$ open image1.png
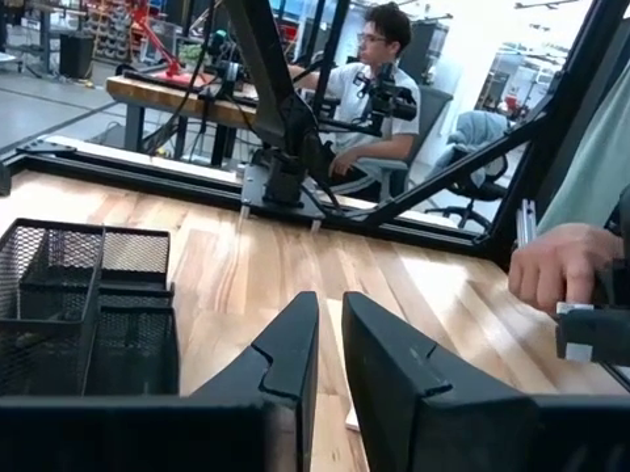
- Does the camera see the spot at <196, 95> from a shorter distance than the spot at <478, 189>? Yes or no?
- Yes
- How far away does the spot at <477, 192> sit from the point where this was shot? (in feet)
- ~11.6 ft
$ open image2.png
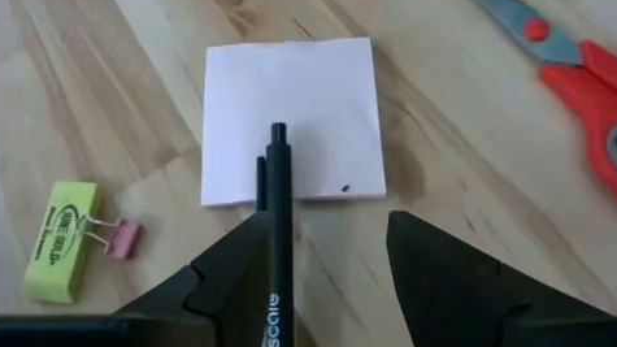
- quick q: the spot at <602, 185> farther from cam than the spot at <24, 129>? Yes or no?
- No
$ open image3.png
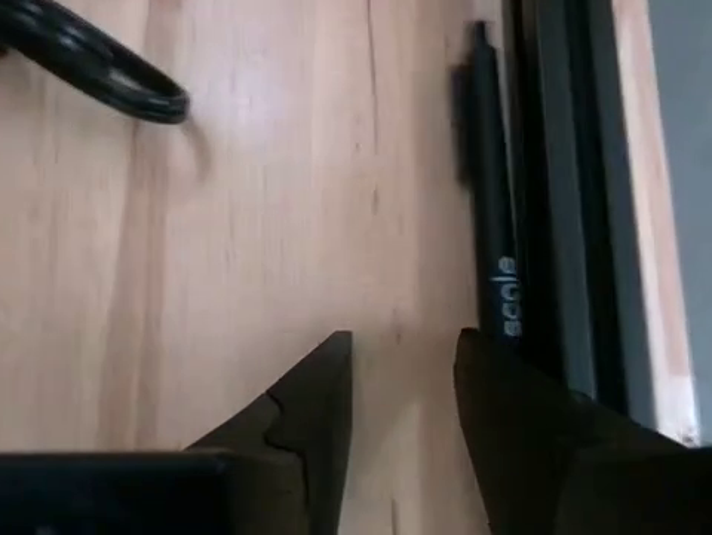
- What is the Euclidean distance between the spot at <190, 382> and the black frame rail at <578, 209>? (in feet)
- ~0.3 ft
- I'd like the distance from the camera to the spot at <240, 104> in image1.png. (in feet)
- ~5.2 ft
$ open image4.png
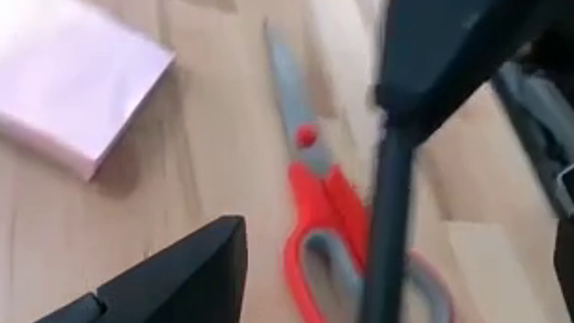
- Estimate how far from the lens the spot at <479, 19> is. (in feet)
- ~0.4 ft
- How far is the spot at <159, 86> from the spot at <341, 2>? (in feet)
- ~0.5 ft
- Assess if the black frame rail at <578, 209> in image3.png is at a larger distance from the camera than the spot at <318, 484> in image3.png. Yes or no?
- Yes
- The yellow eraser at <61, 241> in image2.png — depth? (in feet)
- ~0.6 ft
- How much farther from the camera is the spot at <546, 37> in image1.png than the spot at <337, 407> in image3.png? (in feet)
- 12.8 ft
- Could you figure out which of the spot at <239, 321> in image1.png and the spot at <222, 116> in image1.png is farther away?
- The spot at <222, 116> in image1.png
